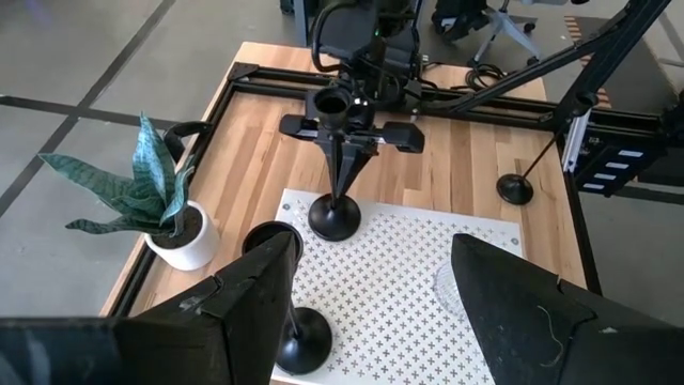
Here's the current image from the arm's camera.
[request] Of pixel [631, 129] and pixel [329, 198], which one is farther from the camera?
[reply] Pixel [631, 129].
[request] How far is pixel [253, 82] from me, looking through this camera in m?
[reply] 0.801 metres.
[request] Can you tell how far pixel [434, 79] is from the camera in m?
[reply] 0.834 metres.
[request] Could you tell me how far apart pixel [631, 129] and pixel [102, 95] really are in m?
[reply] 2.432 metres.
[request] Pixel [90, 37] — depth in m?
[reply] 2.289 metres.
